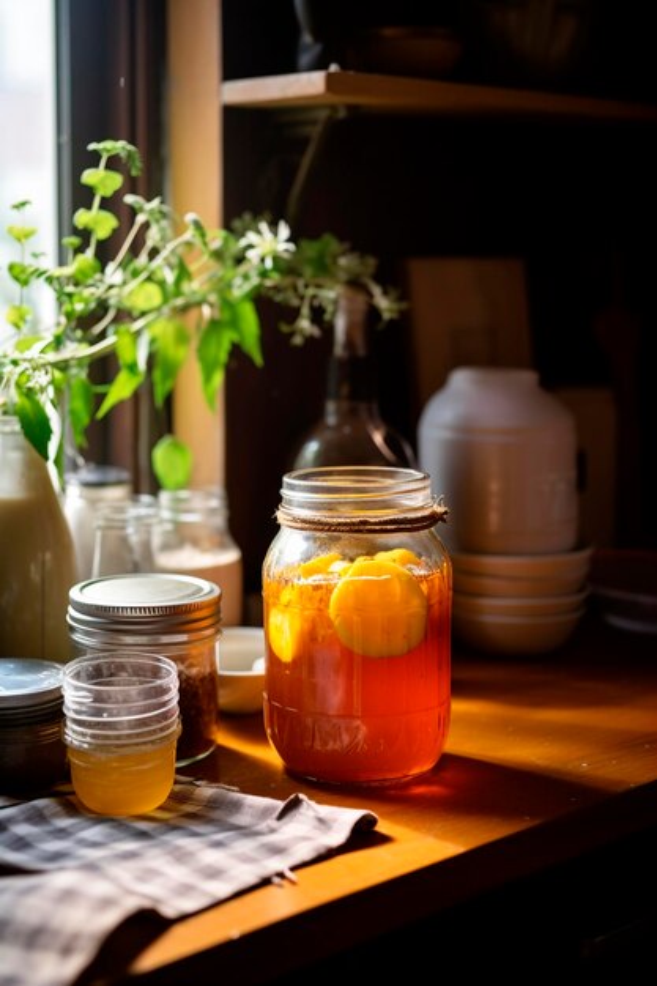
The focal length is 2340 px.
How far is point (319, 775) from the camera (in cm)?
128.9
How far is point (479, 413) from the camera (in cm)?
156.2
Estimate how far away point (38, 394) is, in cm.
132.2
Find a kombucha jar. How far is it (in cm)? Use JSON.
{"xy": [358, 624], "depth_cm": 125.7}
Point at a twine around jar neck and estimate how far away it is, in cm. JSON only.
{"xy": [364, 522], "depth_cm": 126.8}
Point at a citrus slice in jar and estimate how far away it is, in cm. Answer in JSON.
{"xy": [378, 608], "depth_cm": 125.7}
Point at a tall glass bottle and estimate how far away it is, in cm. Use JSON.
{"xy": [352, 400], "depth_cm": 160.5}
